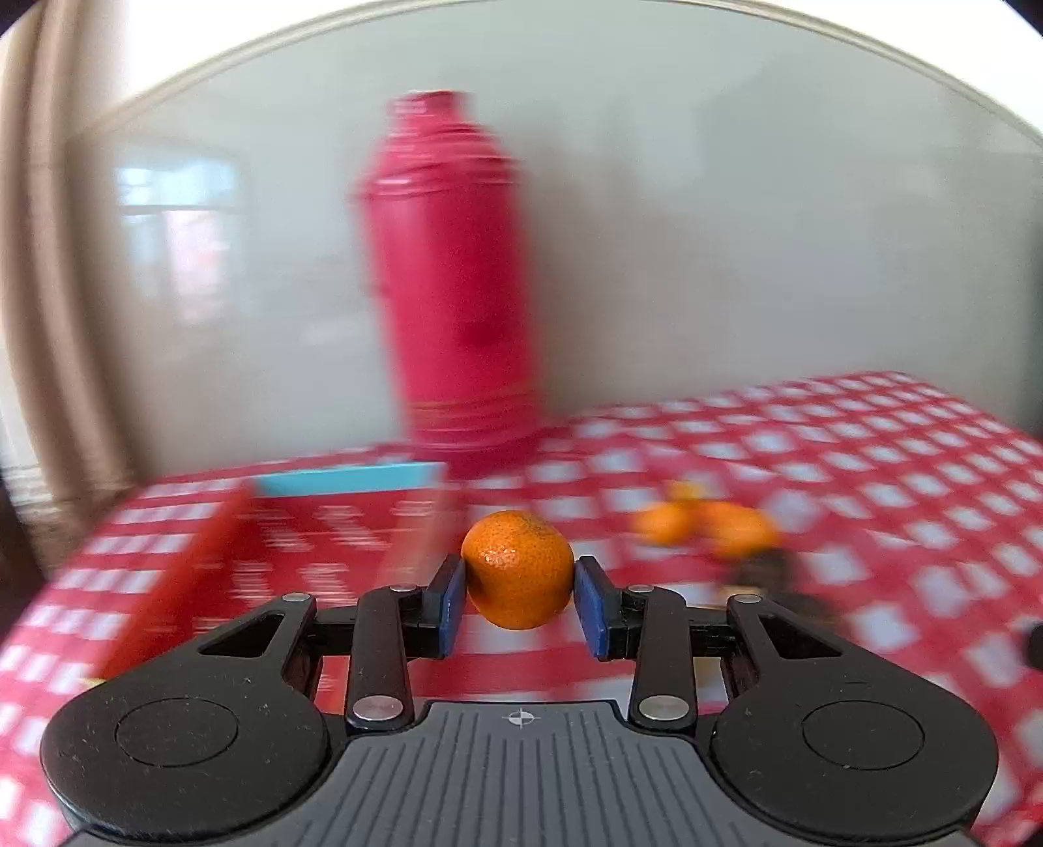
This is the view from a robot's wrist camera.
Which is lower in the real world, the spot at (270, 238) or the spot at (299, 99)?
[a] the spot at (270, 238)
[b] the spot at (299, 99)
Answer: a
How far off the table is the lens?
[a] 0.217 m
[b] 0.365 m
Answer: a
